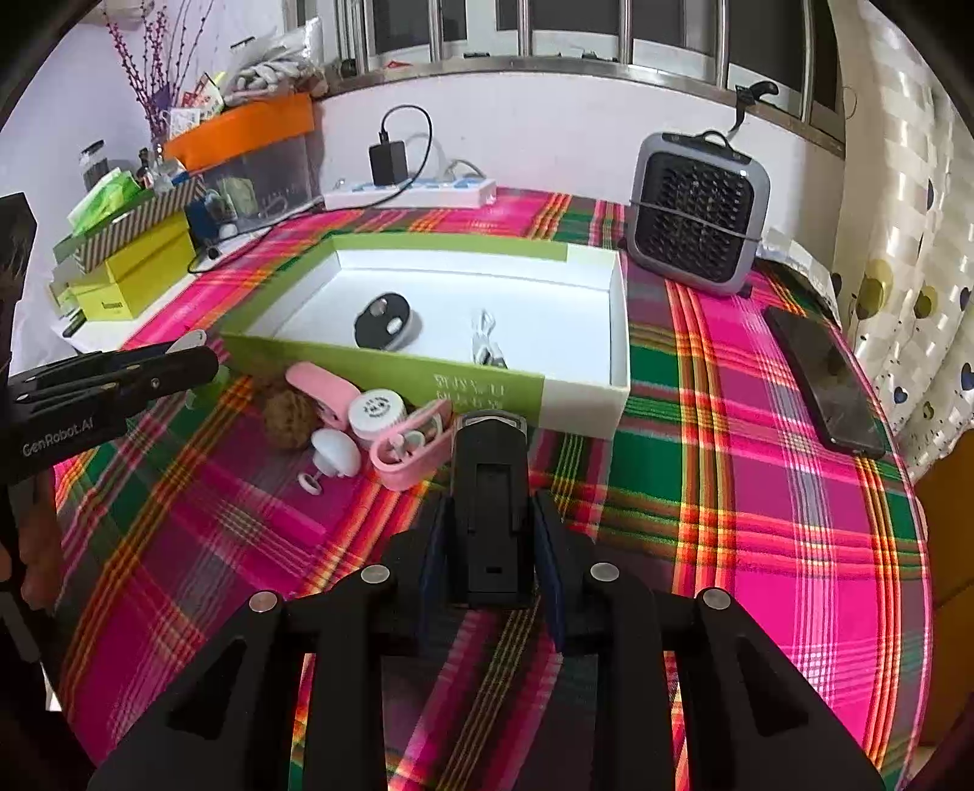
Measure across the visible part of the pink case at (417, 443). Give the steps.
True size ≈ 2.5 cm
Edges: (403, 423), (435, 470)
Size in pixels = √((435 − 403)² + (470 − 423)²) = 57 px
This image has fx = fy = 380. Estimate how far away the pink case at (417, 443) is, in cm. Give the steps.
Distance = focal length × true size ÷ size in pixels = 380 × 2.5 ÷ 57 = 16.7 cm
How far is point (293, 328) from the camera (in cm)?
25.0
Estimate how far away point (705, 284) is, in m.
0.268
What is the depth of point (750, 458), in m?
0.164
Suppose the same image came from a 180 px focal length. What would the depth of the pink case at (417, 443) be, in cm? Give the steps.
Distance = focal length × true size ÷ size in pixels = 180 × 2.5 ÷ 57 = 7.9 cm
